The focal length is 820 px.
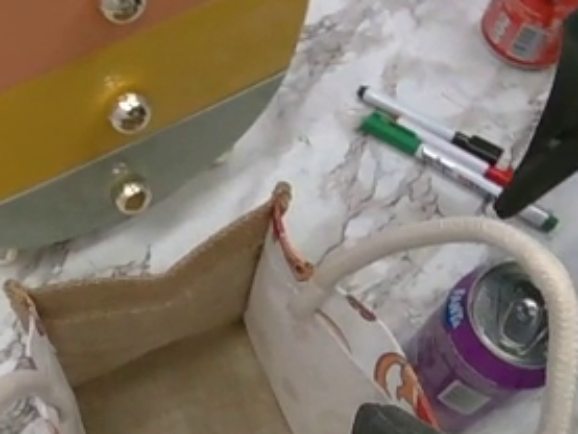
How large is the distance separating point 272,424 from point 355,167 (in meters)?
0.187

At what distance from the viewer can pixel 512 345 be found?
0.396m

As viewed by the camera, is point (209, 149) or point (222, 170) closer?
point (209, 149)

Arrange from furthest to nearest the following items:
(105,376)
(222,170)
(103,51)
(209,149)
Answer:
(222,170)
(209,149)
(105,376)
(103,51)

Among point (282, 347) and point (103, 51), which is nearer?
point (103, 51)

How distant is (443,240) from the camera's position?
0.294 meters

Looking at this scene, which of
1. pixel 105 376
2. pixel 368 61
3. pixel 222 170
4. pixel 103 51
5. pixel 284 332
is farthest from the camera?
pixel 368 61

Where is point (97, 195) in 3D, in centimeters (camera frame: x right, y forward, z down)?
(-10.9, 46.1, -1.3)

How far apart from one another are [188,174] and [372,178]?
0.423 feet

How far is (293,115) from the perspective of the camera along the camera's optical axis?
0.580 m

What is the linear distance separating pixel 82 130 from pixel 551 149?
0.716 ft

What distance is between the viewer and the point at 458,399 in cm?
43.1

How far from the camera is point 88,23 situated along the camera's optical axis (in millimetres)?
353

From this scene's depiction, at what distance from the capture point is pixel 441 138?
57.8 cm

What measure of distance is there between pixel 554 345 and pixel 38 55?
23.3 cm

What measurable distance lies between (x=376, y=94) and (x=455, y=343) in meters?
0.232

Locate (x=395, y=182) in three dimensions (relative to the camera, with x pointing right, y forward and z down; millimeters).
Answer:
(68, 566, -21)

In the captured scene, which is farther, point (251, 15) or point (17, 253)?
point (17, 253)

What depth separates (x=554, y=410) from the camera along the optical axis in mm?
258

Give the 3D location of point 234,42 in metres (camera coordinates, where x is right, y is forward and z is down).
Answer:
(-0.029, 0.429, -0.087)

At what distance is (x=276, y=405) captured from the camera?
476mm

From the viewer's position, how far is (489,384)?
0.404m

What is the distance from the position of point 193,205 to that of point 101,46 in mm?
182
